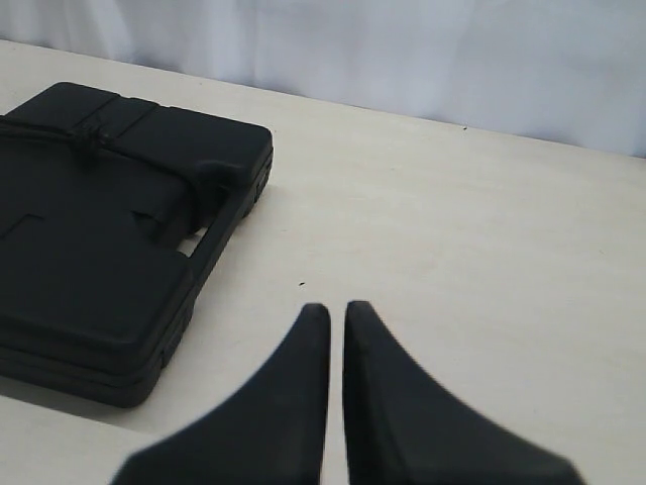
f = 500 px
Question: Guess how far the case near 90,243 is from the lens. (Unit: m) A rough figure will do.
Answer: 0.31 meters.

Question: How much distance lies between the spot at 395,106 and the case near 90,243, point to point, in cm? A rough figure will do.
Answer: 49 centimeters.

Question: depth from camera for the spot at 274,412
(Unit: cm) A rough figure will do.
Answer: 7 centimeters.

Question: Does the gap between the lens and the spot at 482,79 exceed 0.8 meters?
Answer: No.

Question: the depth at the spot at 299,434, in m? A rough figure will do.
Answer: 0.06 meters.

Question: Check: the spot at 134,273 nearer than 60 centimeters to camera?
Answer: Yes.

